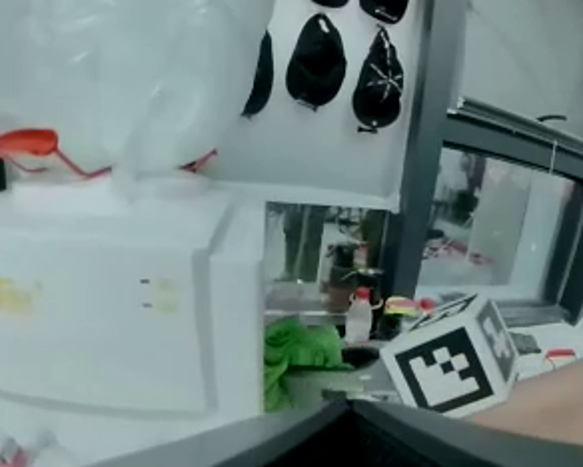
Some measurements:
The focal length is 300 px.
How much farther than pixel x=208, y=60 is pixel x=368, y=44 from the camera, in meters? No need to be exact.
0.53 m

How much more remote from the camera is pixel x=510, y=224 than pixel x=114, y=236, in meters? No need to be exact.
0.80 m

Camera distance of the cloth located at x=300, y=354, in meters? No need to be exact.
0.27 m

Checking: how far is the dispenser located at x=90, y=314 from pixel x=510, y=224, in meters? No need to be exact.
1.21 m

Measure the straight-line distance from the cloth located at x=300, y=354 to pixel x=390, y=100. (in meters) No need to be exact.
0.68 m

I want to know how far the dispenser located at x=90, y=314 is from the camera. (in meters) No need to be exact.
0.14 m

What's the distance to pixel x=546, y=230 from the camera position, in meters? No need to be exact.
0.96 m

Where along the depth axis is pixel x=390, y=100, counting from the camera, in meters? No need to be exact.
0.72 m

